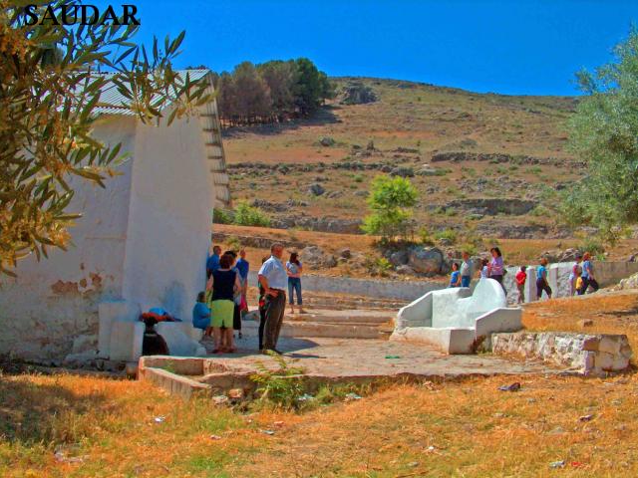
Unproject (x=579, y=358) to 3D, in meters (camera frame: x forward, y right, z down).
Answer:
(8.68, 3.03, 1.39)

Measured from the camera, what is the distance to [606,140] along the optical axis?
16567 millimetres

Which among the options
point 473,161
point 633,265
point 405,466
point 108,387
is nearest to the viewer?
point 405,466

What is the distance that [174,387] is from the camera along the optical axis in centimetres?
821

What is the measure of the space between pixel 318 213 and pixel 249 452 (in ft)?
154

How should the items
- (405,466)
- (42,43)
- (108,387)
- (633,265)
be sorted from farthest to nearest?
(633,265) → (108,387) → (405,466) → (42,43)

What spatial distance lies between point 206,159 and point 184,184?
1757 mm

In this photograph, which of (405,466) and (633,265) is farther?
(633,265)

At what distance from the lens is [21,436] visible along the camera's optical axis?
6.37m

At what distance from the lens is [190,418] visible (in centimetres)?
700

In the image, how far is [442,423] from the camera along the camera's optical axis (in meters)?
6.72

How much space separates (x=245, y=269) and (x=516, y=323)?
5.81 m

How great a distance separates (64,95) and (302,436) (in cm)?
354

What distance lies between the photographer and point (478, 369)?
350 inches

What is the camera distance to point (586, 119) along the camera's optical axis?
17254mm

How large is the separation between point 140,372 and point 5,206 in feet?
16.5

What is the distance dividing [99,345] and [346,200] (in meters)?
46.0

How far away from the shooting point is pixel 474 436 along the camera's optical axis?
20.7 feet

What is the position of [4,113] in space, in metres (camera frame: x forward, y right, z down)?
(4.67, -1.97, -0.79)

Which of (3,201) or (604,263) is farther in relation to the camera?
(604,263)

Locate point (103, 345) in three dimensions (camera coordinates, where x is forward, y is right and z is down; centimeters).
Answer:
(1092, -315, 155)

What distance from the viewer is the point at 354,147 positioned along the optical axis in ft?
260
